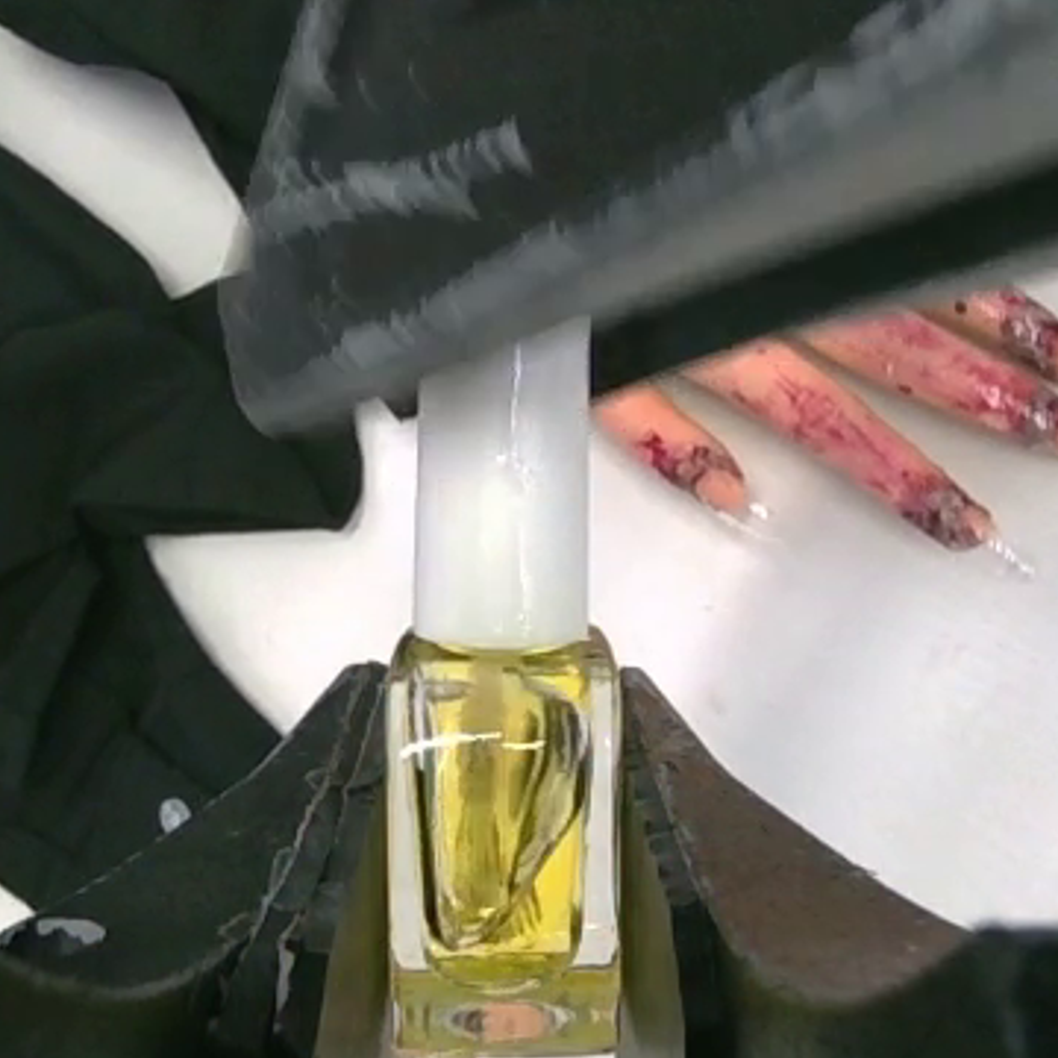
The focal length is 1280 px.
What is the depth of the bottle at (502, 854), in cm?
11.3
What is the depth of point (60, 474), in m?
0.379
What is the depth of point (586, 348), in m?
0.117
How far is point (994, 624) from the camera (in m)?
0.289
